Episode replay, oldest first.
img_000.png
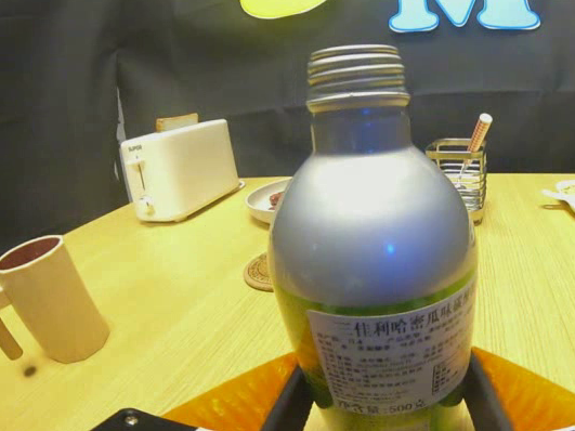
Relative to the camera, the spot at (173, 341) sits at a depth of 26.9 centimeters.
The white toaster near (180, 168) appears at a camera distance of 58.6 centimeters.
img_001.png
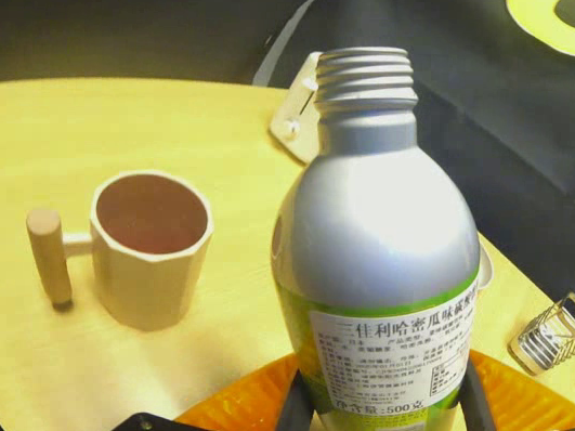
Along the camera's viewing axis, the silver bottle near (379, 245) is 7.8 centimeters out.
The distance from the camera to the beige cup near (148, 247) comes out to 29.3 centimeters.
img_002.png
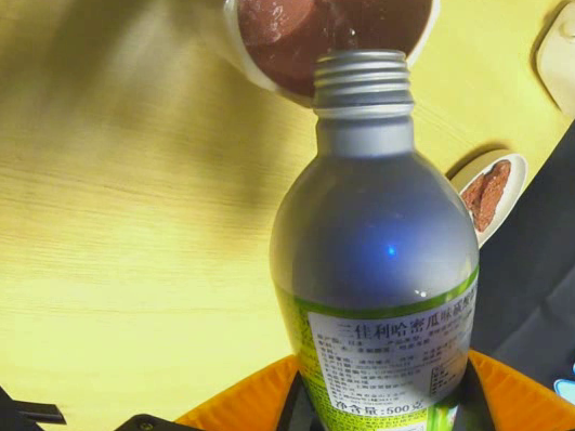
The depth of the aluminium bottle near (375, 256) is 7.9 centimeters.
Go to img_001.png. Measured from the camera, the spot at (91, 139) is 45.3 centimeters away.
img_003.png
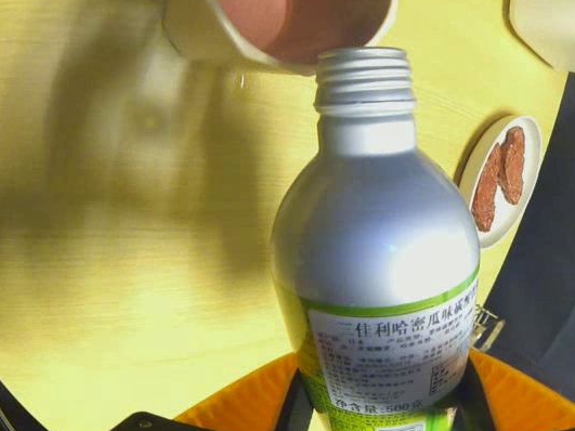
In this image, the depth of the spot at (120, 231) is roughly 23.4 centimeters.
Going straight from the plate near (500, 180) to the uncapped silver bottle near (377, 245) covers 41.1 centimeters.
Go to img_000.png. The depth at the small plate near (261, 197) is 57.4 centimeters.
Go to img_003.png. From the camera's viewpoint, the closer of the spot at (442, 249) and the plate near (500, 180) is the spot at (442, 249).
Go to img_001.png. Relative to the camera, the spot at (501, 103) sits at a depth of 59.3 centimeters.
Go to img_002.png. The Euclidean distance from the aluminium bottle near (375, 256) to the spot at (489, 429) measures 6.9 centimeters.
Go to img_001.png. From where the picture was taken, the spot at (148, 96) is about 62.4 centimeters away.
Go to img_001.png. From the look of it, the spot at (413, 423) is 9.7 centimeters from the camera.
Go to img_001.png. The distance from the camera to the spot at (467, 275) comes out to 8.2 centimeters.
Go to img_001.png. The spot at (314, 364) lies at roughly 10.0 centimeters from the camera.
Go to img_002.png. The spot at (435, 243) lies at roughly 7.9 centimeters from the camera.
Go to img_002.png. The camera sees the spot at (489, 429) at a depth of 7.1 centimeters.
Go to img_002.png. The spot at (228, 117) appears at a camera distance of 24.4 centimeters.
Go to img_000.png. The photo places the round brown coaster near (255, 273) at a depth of 35.3 centimeters.
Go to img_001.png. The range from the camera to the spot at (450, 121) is 68.2 centimeters.
